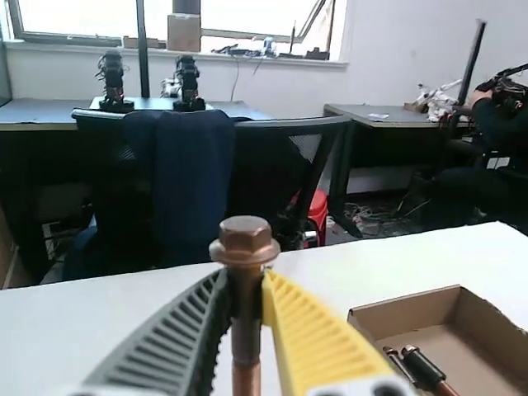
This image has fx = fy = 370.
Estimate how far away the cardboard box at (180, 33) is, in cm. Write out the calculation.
True size ≈ 16.8 cm
Edges: (167, 33), (200, 33)
Size in the image = 200 − 167 = 33 px
Distance from the camera = focal length × true size ÷ size in the image = 370 × 16.8 ÷ 33 = 188.4 cm
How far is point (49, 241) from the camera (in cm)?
173.0
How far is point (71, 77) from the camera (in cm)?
186.5
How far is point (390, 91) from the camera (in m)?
2.437
